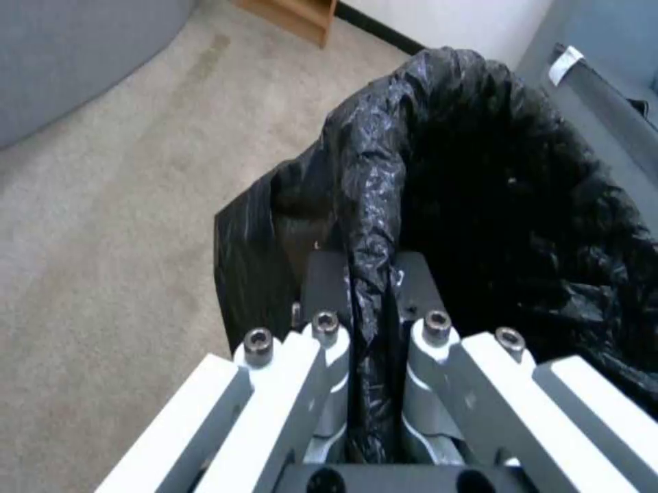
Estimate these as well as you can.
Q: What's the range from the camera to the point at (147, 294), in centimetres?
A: around 49.3 centimetres
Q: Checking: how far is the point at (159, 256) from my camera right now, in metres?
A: around 0.534 metres
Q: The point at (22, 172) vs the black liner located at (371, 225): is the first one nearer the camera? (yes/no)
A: no
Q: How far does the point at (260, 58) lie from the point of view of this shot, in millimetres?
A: around 993 millimetres
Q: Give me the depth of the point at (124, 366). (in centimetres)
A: around 43.1 centimetres
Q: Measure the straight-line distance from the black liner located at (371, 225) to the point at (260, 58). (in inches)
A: around 39.8 inches
